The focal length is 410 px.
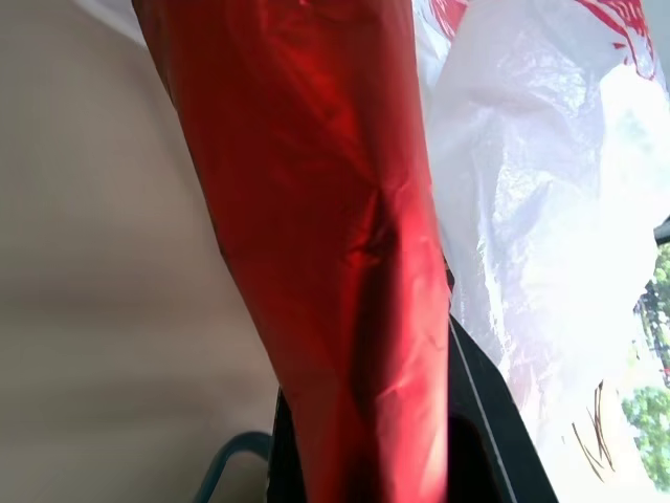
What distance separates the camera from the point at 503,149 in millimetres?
169

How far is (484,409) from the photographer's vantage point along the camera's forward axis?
64 millimetres

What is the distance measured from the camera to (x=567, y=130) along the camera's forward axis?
17.6 centimetres

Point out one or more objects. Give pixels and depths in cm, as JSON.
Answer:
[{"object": "plastic bag", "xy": [544, 209], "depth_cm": 17.0}]

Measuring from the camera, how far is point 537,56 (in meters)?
0.173

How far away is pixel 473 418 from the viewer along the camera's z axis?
0.204 feet
